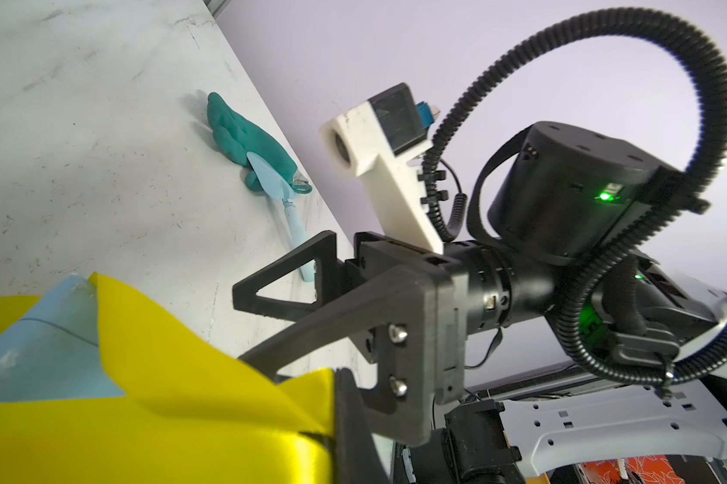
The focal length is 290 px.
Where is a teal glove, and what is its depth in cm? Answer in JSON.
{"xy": [239, 138], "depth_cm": 40.5}
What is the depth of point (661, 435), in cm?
28.7
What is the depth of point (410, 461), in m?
0.397
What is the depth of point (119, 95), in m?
0.288
